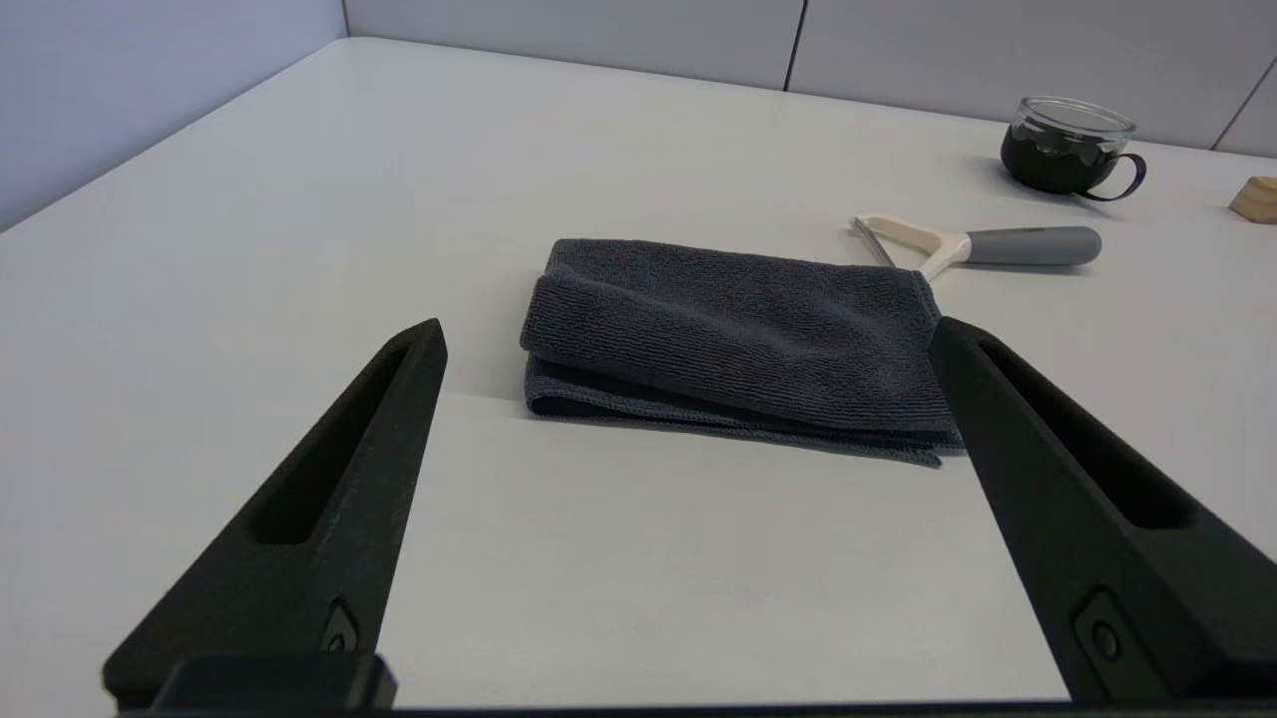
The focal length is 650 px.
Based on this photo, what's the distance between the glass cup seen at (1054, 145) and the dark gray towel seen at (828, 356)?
The straight-line distance between the glass cup seen at (1054, 145) and the dark gray towel seen at (828, 356) is 31.4 centimetres.
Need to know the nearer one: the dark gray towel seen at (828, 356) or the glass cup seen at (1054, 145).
Measured from the camera, the closer of the dark gray towel seen at (828, 356) and the glass cup seen at (1054, 145) is the dark gray towel.
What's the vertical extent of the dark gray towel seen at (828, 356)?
The dark gray towel seen at (828, 356) stands 3.4 centimetres high.
